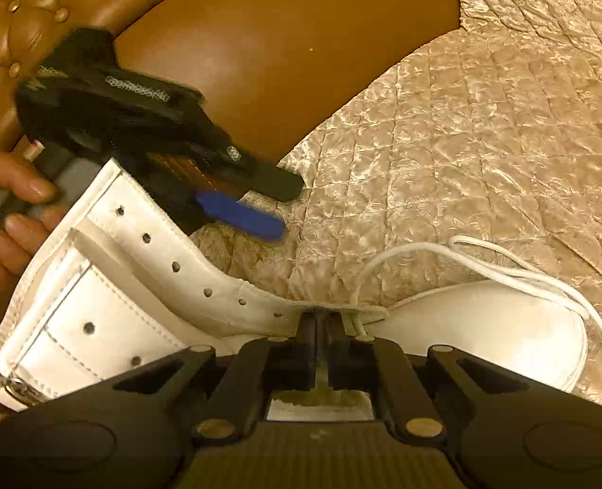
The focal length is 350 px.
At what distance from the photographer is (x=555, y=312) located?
146 mm

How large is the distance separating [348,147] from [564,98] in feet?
0.824

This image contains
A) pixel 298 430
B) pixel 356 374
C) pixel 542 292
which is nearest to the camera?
pixel 298 430

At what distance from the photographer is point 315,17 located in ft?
1.278

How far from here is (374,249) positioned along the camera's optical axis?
0.966ft

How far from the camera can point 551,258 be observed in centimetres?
21.1

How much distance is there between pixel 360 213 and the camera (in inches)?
12.79

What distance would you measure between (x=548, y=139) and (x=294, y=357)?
31.2 cm

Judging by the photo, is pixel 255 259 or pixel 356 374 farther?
pixel 255 259

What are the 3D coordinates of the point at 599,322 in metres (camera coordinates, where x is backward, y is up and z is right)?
(-0.156, -0.047, 0.182)

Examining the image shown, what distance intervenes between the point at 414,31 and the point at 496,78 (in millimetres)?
155

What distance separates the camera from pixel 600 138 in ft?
0.759

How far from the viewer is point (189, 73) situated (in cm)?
38.1

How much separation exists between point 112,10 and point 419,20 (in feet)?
1.374

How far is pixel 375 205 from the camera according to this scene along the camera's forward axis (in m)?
0.320

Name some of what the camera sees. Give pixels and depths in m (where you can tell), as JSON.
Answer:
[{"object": "white lace", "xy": [508, 264]}, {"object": "quilted gold bedspread", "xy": [532, 150], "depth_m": 0.263}, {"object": "white high-top shoe", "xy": [138, 303]}]

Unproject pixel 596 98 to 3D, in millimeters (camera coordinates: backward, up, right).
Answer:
(-253, 159, 306)

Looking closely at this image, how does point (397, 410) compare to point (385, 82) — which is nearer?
point (397, 410)
